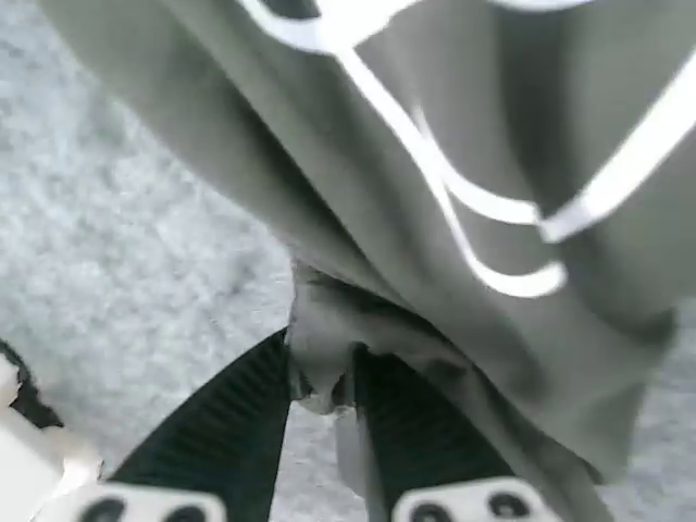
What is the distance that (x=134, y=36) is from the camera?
10.5 centimetres

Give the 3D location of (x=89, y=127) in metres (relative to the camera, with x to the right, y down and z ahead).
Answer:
(-0.073, -0.037, 0.135)

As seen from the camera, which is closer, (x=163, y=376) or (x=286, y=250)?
(x=286, y=250)

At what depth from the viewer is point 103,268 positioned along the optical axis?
167 millimetres

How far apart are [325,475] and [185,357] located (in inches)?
3.00

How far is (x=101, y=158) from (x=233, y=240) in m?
0.043

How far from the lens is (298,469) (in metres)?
0.206

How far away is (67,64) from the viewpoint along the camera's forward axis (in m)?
0.125

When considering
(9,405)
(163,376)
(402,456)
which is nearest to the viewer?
(402,456)

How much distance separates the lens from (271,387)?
0.107m

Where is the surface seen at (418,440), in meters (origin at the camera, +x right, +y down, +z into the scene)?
(0.011, 0.034, 0.093)

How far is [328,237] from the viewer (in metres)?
0.117

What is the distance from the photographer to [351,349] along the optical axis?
12.6cm

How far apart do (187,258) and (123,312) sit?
44mm

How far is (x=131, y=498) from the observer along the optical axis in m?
0.072

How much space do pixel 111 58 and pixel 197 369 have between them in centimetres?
11.5

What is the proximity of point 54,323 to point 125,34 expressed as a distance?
0.134 m

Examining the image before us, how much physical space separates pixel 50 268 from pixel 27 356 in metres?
0.065

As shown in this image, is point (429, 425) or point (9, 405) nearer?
point (429, 425)

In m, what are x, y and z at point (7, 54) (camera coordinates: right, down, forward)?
(-0.093, -0.054, 0.128)

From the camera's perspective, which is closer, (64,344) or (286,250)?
(286,250)

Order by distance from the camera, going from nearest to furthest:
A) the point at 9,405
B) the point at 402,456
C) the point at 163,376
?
the point at 402,456, the point at 163,376, the point at 9,405

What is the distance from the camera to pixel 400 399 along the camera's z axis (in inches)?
4.18
